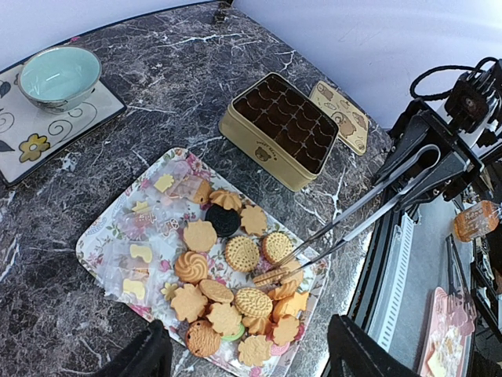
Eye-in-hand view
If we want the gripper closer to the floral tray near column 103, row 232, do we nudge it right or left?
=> left
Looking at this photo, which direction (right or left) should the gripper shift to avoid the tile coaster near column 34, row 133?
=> right
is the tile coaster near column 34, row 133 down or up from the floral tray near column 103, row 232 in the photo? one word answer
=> up
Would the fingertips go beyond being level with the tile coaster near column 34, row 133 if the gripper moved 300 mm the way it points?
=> yes
